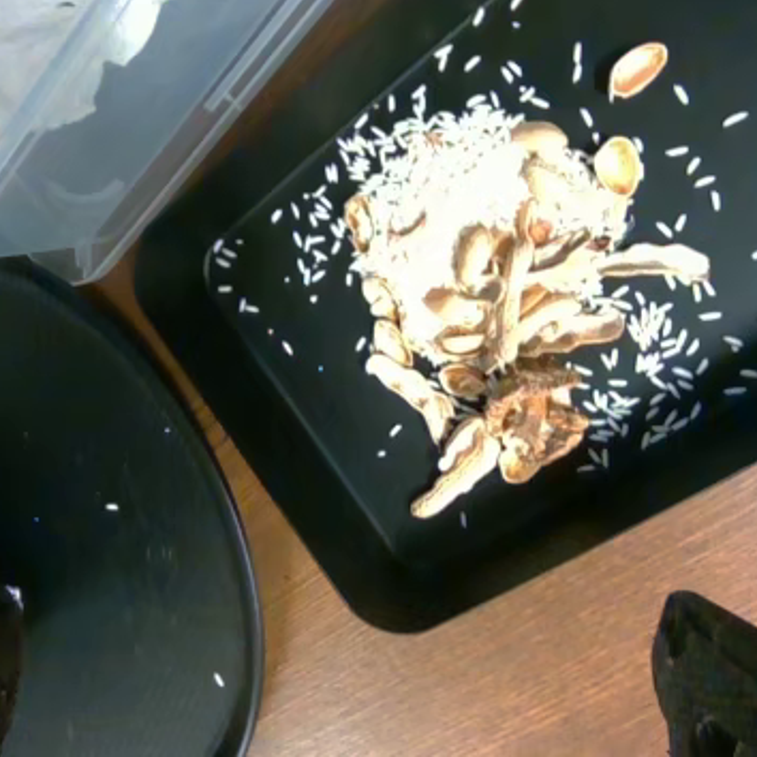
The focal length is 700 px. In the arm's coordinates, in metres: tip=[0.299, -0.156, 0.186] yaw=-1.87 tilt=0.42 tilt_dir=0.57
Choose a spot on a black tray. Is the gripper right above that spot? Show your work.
Black tray: pixel (309, 413)
Spot straight below the gripper: (486, 396)
Offset right in the picture ~ -0.079 m
Offset up in the picture ~ -0.017 m
Picture right, in the arm's axes = (cos(yaw), sin(yaw)) = (cos(-1.87), sin(-1.87)) = (-0.295, -0.956)
Picture up, in the arm's axes = (-sin(yaw), cos(yaw)) = (0.956, -0.295)
Move = offset right * picture right + offset up * picture up = -0.079 * (-0.295, -0.956) + (-0.017) * (0.956, -0.295) = (0.007, 0.081) m
Goal = tip + move = (0.299, -0.156) + (0.007, 0.081) = (0.306, -0.075) m
Distance to move = sqrt(0.007**2 + 0.081**2) = 0.081 m
Lined up (within 0.02 m)? 0.081 >= 0.02, so no
